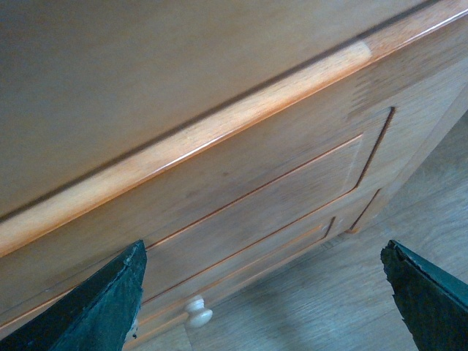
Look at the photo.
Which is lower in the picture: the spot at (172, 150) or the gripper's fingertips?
the gripper's fingertips
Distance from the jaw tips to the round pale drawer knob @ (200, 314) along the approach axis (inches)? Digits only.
3.4
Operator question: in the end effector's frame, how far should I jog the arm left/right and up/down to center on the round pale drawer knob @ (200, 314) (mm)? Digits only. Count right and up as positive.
-38, -163
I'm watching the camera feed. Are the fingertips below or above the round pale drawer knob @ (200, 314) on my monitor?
above
